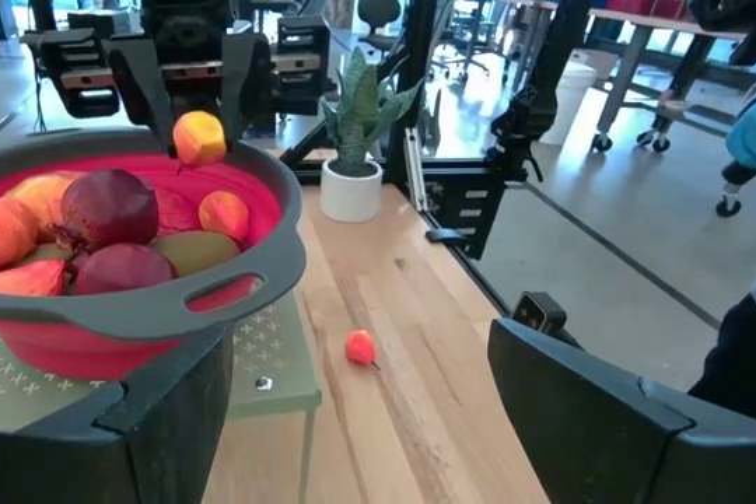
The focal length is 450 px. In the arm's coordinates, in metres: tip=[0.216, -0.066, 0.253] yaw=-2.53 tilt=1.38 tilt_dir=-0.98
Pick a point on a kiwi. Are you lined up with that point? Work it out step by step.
Kiwi: pixel (198, 252)
Spot straight below the gripper: below the image
Gap right in the image ≈ -0.072 m
Gap up in the image ≈ 0.134 m
Image right, in the arm's axes = (cos(yaw), sin(yaw)) = (cos(-2.53), sin(-2.53)) = (-0.819, -0.574)
Image up, in the arm's axes = (-sin(yaw), cos(yaw)) = (0.574, -0.819)
Move = gap right × image right + gap up × image up = -0.072 × (-0.819, -0.574) + 0.134 × (0.574, -0.819) = (0.136, -0.068) m
Goal = tip + move = (0.216, -0.066) + (0.136, -0.068) = (0.352, -0.134) m
Length of the move = √(0.136² + (-0.068)²) = 0.152 m
Lined up (within 0.02 m)? 0.152 ≥ 0.02, so no
